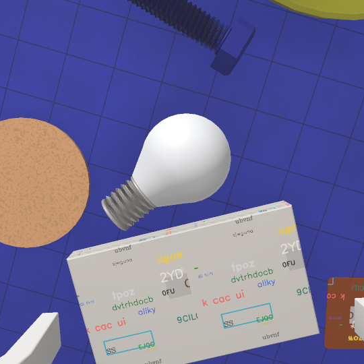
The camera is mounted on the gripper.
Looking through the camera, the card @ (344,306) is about 27.9 centimeters away.
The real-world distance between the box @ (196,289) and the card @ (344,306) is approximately 11.3 centimeters.
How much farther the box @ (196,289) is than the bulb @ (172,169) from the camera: 4.3 centimeters.
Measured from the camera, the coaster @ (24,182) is 25.9 centimeters away.
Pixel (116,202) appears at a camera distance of 23.1 centimeters.
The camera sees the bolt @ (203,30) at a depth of 23.4 centimeters.
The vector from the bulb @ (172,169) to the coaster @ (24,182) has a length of 11.6 centimeters.
